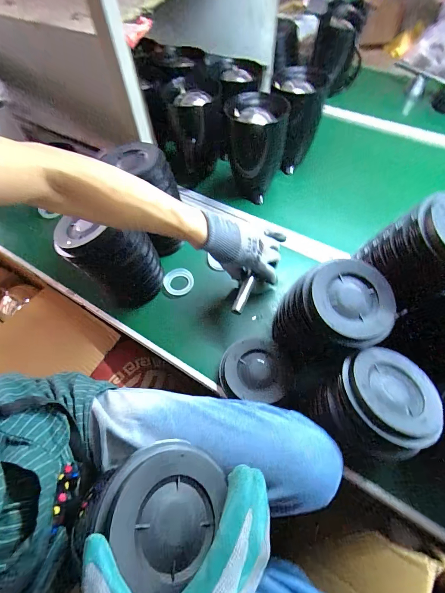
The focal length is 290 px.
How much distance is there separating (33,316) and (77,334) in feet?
0.409

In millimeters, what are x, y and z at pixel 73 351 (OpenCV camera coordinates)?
(-304, 112, 601)

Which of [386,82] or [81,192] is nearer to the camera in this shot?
[81,192]

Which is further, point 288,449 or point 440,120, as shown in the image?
point 440,120

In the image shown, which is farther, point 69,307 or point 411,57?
point 411,57

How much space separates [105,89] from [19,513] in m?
0.756

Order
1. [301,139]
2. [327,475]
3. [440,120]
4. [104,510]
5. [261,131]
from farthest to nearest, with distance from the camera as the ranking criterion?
[440,120]
[301,139]
[261,131]
[327,475]
[104,510]

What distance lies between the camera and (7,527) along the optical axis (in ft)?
0.943

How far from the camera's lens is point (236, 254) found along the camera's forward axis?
471mm

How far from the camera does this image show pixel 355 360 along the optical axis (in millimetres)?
371

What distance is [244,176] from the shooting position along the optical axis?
756 millimetres

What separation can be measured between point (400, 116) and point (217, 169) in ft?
2.252

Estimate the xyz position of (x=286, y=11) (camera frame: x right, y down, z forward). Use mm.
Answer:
(295, -1303, 1347)

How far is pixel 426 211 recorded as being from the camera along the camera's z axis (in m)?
0.370

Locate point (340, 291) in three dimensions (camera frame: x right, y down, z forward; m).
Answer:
(0.156, -0.006, 0.389)

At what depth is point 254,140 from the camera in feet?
2.093

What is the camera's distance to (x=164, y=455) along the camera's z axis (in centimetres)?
26.5

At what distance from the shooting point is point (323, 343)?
425 mm

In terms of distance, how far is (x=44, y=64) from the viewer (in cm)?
69.8

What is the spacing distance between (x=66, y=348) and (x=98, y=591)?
0.487 metres

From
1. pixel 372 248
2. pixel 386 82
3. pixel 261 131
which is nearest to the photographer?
pixel 372 248

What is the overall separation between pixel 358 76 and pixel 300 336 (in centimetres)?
104.6

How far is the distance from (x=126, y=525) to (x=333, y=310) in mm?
309
